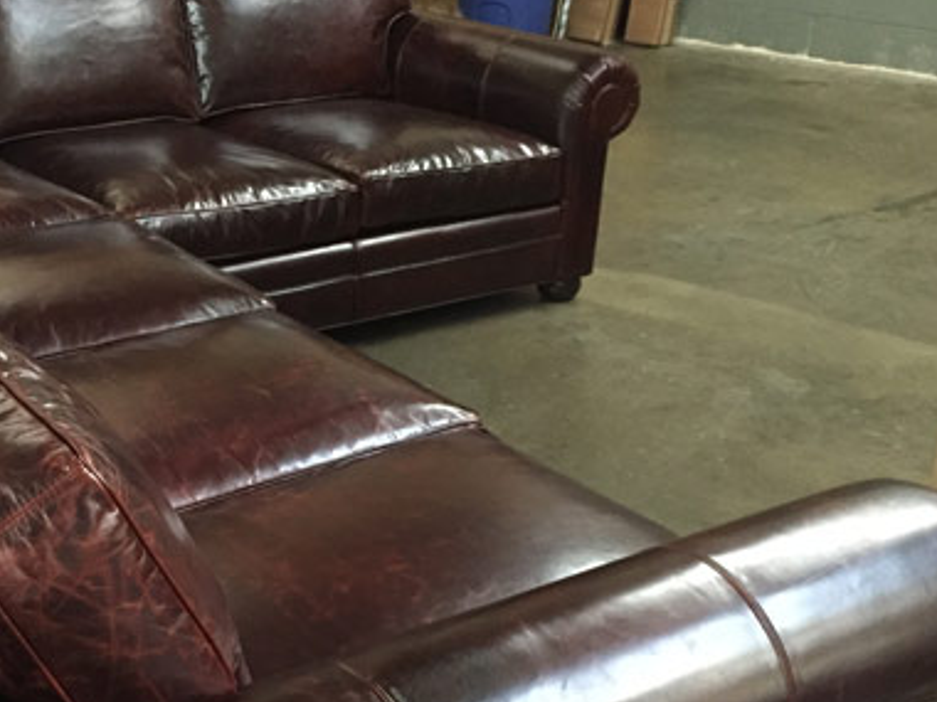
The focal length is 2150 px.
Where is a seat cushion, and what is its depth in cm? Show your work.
Location: (400, 543)
Opposite edges: (218, 577), (652, 523)
Size in pixels = √((652 − 218)² + (577 − 523)²) = 437 px
Actual size ≈ 53.1 cm
Depth = focal length × actual size ÷ size in pixels = 2150 × 53.1 ÷ 437 = 261.2 cm
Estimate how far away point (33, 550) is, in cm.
188.7
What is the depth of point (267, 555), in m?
2.597
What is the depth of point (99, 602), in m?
1.915
